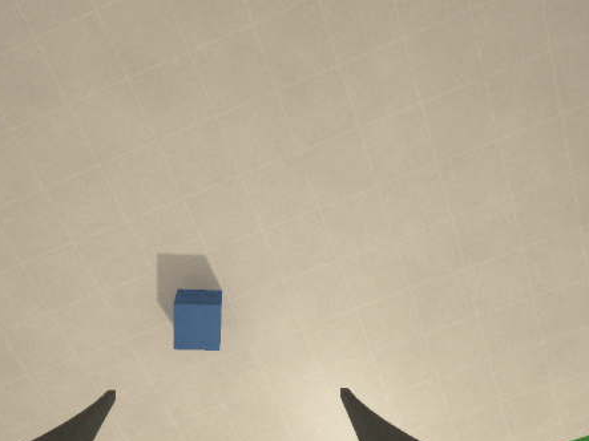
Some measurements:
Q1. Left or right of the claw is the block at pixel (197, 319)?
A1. Left

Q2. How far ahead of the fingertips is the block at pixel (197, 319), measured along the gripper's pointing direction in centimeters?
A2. Approximately 21.7 centimeters

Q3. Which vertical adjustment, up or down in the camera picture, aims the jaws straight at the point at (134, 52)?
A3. Up

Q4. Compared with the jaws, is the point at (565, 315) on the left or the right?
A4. Right

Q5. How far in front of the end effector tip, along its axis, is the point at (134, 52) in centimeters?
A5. Approximately 18.4 centimeters

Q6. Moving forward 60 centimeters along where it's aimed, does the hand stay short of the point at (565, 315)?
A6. No

